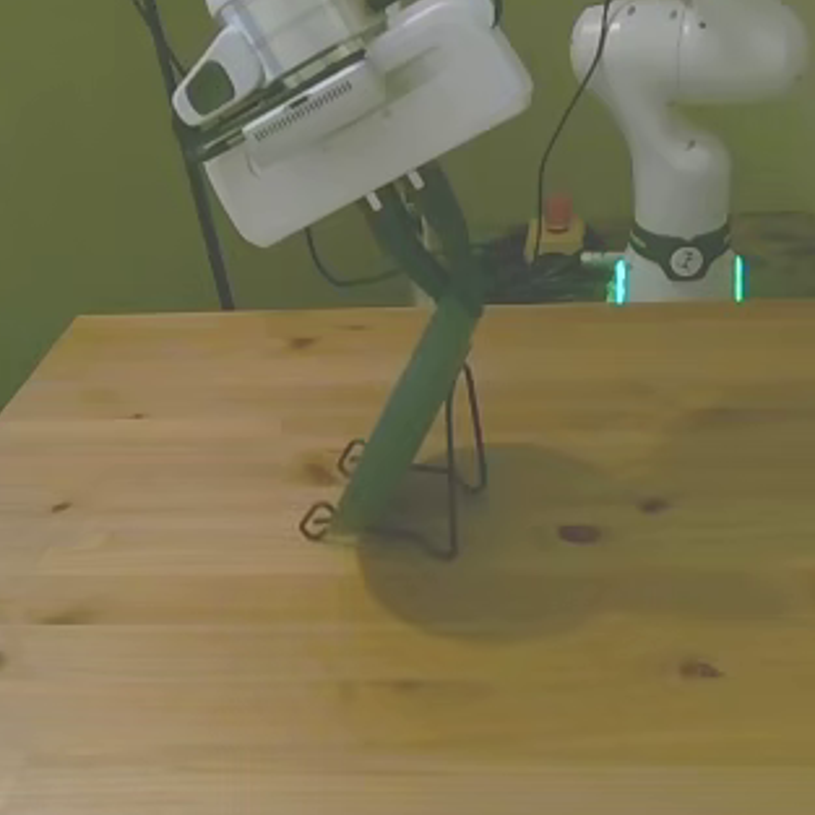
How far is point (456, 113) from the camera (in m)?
0.573
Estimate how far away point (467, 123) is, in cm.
57.5
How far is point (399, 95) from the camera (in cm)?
57.3
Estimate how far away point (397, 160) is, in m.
0.589
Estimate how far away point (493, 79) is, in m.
0.562
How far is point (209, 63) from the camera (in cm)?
56.5
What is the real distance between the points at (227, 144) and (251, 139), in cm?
1.4
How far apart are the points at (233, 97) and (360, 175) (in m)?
0.082
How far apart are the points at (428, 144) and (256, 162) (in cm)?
10.7
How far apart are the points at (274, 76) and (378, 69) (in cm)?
5.8
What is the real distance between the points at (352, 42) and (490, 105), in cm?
8.5
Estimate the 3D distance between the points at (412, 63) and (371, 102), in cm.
3.4
